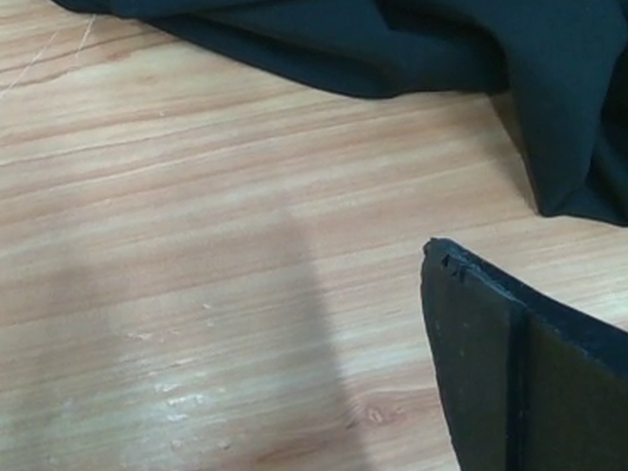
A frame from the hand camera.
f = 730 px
Operator: Estimate depth: point column 363, row 184. In inches, please.
Robot: About 8.8 inches.
Operator: Can you tell how far point column 131, row 116 is from the camera, in inches?
Robot: Its depth is about 8.3 inches.
Operator: distance camera point column 392, row 158
In inches, please.
Robot: Looks like 9.1 inches.
Operator: Q: distance between point column 576, row 237 and point column 167, row 145, in inches?
Robot: I get 5.1 inches.
Operator: Measure how far point column 392, row 158 and point column 363, row 184 are from each other. In inches, please.
Robot: 0.5 inches or so.
Operator: How far away from the viewer does point column 162, row 150 sit, in inches?
Robot: It's roughly 8.3 inches from the lens.
Operator: Estimate the real-world distance between point column 428, row 56 and point column 162, row 150. In inches, please.
Robot: About 3.2 inches apart.
